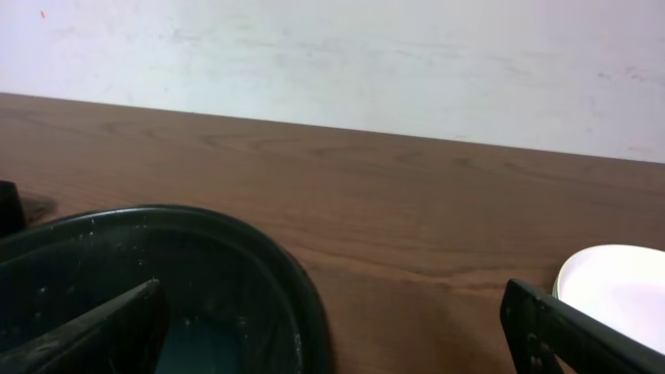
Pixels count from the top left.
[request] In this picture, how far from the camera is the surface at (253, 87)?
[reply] 609 mm.
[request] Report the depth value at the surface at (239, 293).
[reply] 298 mm.
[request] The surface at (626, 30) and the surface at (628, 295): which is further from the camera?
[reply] The surface at (626, 30).
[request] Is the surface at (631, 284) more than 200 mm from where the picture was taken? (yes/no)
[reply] Yes.
